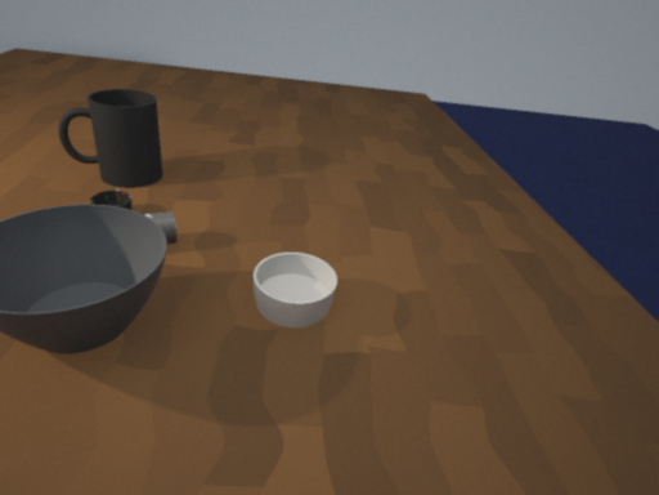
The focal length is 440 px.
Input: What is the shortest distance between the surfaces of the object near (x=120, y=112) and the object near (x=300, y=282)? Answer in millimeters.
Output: 245 millimetres
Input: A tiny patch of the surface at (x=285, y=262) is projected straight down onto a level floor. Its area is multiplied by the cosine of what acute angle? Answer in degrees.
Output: 86 deg
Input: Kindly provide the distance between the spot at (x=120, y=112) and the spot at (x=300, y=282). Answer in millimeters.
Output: 293 millimetres
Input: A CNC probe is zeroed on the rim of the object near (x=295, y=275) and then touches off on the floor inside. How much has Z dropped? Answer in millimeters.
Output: 23 millimetres
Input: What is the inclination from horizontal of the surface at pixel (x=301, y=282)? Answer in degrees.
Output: 1 deg
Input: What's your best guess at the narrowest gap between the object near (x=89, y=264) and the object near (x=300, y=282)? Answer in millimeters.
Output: 76 millimetres
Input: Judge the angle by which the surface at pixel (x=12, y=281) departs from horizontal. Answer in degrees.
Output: 62 deg
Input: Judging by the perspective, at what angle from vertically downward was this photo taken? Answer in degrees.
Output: 57 deg
